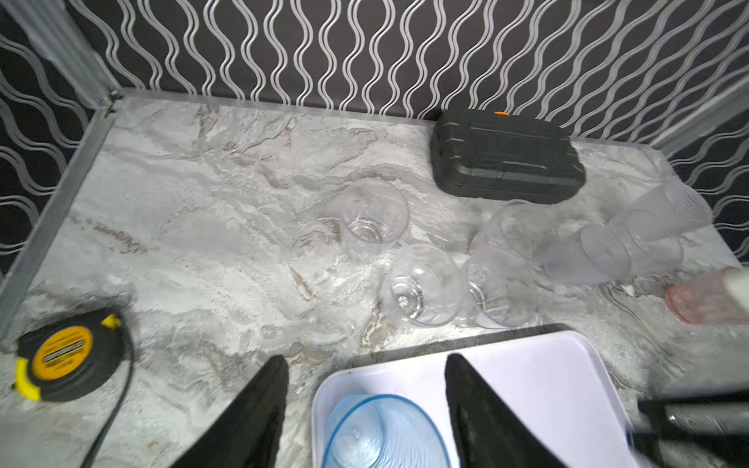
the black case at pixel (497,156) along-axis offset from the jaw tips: 349 mm
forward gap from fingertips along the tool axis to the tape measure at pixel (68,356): 97 mm
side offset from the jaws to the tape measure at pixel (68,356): Left 271 mm
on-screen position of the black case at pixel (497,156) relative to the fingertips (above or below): Above
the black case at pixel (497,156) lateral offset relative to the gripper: Right 204 mm
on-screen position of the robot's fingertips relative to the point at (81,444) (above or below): Above
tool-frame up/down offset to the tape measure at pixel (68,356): Down 122 mm
